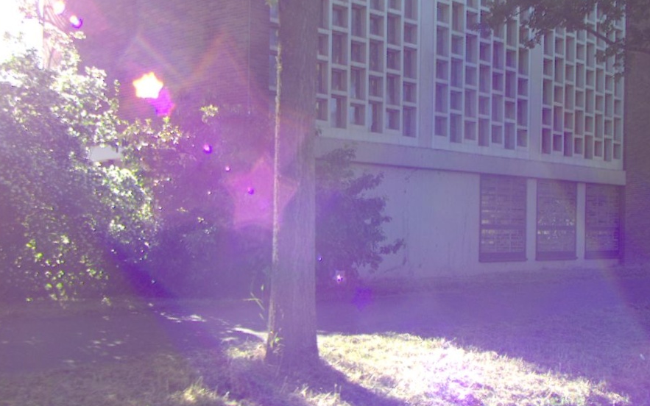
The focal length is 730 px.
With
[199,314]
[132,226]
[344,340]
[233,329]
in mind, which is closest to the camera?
[344,340]

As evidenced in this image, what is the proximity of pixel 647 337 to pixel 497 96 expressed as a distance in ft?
39.7

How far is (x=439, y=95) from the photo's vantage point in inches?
746

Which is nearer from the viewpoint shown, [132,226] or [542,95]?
[132,226]

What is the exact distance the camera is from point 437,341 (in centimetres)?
813

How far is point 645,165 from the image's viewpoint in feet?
81.6

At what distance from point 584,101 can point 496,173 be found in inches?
191

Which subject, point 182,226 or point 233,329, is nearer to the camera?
point 233,329

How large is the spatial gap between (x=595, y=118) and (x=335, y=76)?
10.5 meters

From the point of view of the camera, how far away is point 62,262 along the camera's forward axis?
12276 mm

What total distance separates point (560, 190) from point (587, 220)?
168 centimetres

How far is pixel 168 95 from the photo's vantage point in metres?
16.2

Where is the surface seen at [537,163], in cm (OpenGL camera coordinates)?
(604, 105, -2108)

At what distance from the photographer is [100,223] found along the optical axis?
11701 millimetres

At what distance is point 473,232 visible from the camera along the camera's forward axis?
19438 mm

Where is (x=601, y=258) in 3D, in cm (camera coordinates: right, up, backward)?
(872, -170, -2336)

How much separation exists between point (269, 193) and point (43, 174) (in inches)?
158

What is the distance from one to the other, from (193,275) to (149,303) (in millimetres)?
1362

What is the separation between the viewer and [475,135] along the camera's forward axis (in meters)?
19.5

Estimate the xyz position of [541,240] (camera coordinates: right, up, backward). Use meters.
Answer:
(6.24, -1.04, -21.37)

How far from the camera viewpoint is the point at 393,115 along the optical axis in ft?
58.6

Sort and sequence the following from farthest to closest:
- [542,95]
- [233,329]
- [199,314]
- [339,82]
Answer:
1. [542,95]
2. [339,82]
3. [199,314]
4. [233,329]

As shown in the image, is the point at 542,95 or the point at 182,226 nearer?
the point at 182,226
